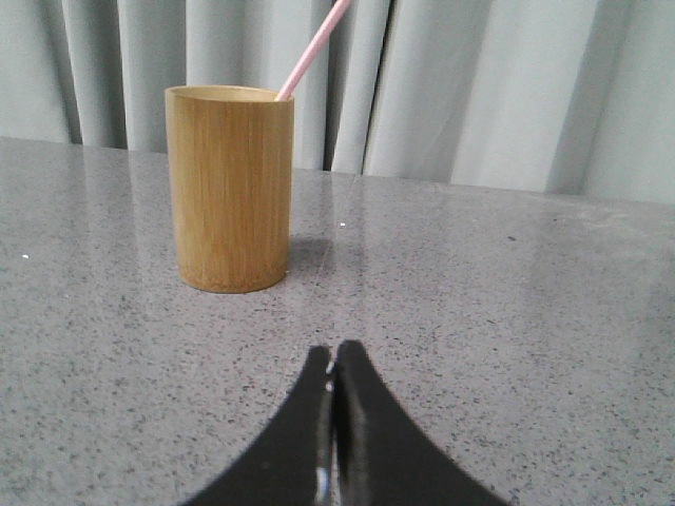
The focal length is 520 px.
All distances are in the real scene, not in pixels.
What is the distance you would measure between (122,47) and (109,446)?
0.589 meters

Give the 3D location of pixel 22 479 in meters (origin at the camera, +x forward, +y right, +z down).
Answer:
(0.205, -0.122, 0.093)

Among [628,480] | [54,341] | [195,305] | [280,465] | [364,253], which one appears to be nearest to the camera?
[280,465]

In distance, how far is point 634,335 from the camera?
1.121 ft

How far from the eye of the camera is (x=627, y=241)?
51.2cm

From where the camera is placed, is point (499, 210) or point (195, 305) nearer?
point (195, 305)

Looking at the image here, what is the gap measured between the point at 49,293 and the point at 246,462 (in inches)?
12.59

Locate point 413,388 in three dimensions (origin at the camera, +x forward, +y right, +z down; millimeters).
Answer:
(274, 42, 78)

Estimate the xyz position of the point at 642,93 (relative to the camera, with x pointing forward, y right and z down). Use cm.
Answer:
(63.6, 37.5, -17.9)

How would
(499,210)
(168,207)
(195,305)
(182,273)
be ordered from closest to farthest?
(195,305)
(182,273)
(168,207)
(499,210)

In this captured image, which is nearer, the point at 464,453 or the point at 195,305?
the point at 464,453

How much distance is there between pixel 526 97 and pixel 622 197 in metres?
0.188

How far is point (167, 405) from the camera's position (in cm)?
24.9

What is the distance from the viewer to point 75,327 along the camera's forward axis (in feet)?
1.001

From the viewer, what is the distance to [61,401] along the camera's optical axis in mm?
247

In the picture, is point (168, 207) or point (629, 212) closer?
point (168, 207)

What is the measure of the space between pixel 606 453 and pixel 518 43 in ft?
1.719

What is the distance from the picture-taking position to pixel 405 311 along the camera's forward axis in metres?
0.351

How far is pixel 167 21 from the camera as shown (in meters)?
0.678

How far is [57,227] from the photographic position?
1.463 feet

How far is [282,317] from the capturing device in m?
0.330

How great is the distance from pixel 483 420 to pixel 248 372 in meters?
0.122

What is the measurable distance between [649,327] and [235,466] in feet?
1.196
